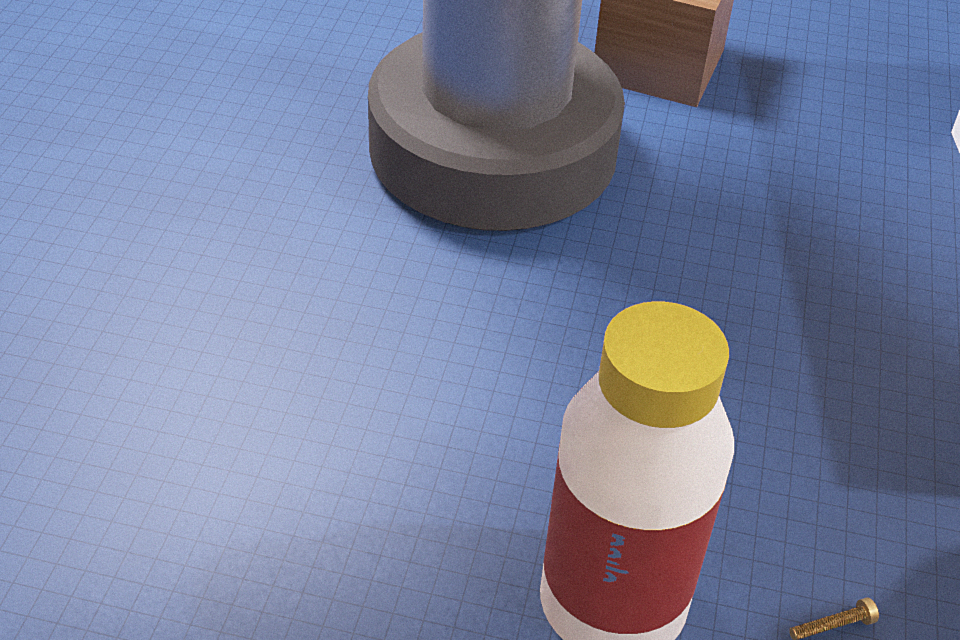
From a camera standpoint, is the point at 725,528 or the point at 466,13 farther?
the point at 466,13

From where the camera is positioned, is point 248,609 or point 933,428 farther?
point 933,428

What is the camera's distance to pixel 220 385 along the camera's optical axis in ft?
1.448

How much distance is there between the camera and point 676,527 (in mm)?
329

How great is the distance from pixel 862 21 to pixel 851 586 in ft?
1.060

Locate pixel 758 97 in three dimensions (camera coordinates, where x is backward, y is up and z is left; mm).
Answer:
(-572, 98, -123)

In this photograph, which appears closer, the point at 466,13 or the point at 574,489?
the point at 574,489

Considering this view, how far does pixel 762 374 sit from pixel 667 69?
16.3 centimetres

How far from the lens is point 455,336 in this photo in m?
0.462

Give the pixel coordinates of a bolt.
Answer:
(834, 621)

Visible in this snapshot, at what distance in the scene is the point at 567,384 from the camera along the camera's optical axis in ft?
1.471

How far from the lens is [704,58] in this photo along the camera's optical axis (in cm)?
54.7

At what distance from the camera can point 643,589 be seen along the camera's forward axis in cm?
34.7

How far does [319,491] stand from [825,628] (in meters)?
0.159

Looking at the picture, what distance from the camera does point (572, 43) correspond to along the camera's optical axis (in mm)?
482

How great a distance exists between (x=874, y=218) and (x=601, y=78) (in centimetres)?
12.2

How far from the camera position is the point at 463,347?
459mm

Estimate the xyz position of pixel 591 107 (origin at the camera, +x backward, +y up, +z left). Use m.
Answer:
(-0.503, 0.082, -0.043)
